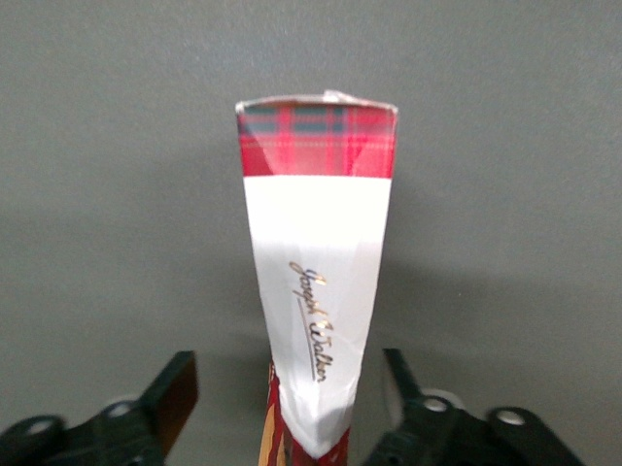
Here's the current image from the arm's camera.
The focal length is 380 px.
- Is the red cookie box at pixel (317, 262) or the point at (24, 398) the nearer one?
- the red cookie box at pixel (317, 262)
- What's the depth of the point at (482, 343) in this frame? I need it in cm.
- about 21 centimetres
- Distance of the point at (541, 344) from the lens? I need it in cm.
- about 21 centimetres
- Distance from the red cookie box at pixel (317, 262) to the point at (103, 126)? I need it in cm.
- about 16 centimetres
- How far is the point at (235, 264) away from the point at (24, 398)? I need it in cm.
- about 16 centimetres
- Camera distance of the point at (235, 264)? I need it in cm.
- about 20 centimetres
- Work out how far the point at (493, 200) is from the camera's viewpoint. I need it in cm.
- about 19 centimetres
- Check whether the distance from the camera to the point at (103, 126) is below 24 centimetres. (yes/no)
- yes
